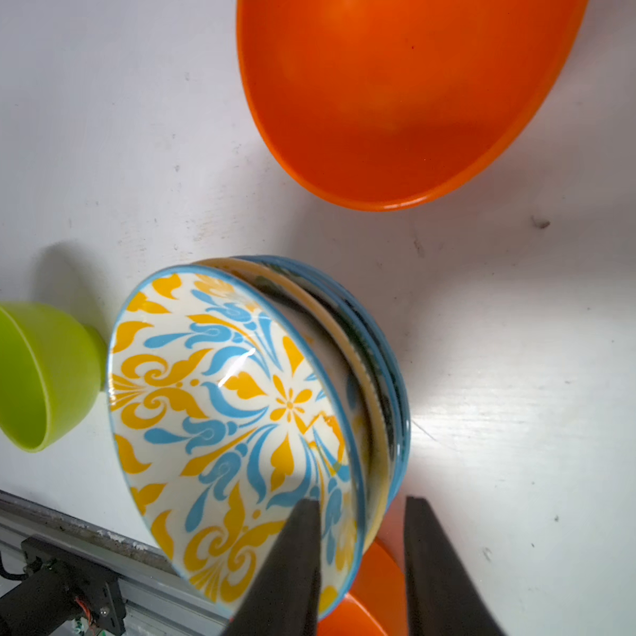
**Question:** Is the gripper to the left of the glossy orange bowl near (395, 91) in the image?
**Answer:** yes

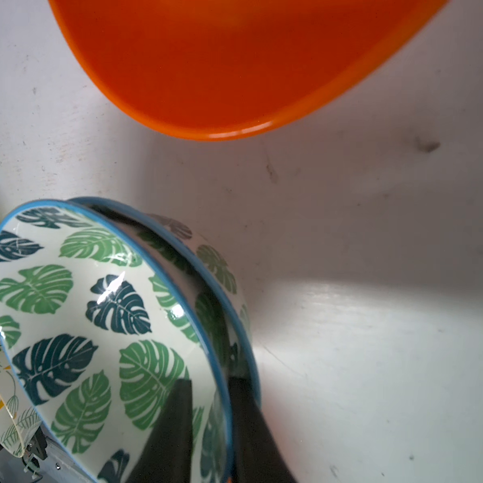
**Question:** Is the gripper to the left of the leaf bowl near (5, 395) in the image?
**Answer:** no

